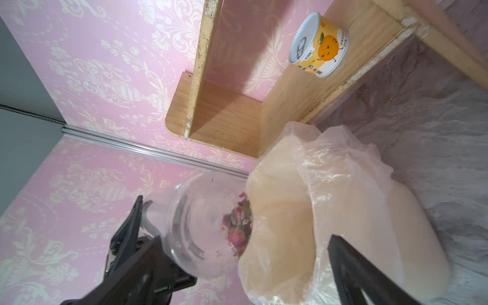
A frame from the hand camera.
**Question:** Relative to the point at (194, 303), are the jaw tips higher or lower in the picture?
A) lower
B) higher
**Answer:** B

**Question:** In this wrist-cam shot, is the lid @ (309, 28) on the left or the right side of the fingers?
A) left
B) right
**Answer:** B

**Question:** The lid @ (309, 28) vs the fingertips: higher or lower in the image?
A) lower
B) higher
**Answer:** B

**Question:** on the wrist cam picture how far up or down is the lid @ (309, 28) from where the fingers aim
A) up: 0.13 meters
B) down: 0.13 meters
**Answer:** A

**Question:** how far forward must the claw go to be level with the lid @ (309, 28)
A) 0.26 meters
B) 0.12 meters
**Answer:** A

